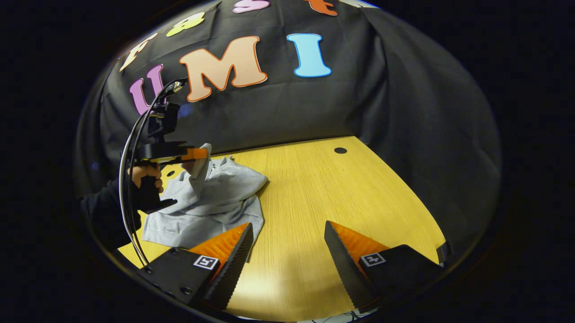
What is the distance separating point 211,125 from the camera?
59.0 cm

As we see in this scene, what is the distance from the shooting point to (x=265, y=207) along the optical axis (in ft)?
1.223

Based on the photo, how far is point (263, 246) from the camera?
10.53 inches

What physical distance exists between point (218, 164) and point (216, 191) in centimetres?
18.0

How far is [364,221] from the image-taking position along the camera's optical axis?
284mm

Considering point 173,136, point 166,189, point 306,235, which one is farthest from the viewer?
point 173,136

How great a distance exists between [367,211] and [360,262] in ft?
0.966

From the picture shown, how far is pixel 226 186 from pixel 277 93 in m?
0.462

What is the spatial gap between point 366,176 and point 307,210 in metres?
0.236

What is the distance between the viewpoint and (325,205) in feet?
1.153

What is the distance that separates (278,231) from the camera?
0.302 metres

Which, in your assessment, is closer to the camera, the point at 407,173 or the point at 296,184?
the point at 296,184

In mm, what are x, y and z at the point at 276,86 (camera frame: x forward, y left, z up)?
(524, 49, 377)

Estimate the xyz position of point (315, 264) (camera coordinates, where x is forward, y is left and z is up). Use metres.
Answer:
(0.219, -0.054, -0.222)

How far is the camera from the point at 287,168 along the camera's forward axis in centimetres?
51.7

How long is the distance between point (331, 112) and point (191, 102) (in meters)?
0.657

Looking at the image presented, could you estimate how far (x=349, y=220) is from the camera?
0.298 meters

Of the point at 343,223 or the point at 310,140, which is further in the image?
the point at 310,140

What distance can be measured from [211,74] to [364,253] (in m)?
0.737

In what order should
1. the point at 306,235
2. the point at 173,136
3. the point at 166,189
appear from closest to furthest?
the point at 306,235 < the point at 166,189 < the point at 173,136

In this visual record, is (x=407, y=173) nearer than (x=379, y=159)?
No

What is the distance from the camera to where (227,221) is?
1.020 feet

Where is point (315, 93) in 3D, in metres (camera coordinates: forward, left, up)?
(0.550, -0.119, 0.352)
